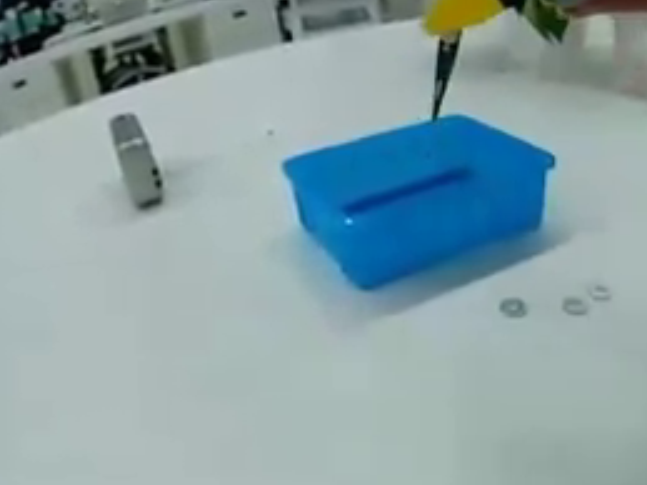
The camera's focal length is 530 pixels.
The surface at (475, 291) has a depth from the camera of 32 centimetres.
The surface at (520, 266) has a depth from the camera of 33 centimetres.
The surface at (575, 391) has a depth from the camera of 24 centimetres.
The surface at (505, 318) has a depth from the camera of 29 centimetres.
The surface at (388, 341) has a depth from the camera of 29 centimetres.
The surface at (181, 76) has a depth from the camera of 102 centimetres.
